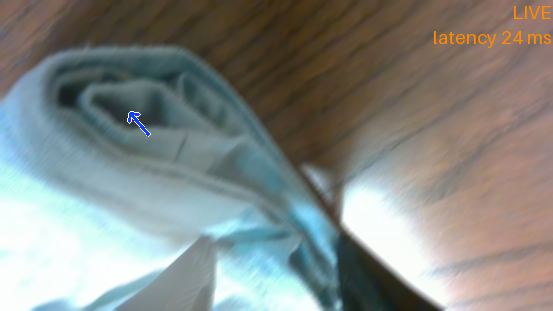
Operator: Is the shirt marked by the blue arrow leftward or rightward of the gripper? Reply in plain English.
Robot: In this image, the shirt marked by the blue arrow sits on the gripper's left.
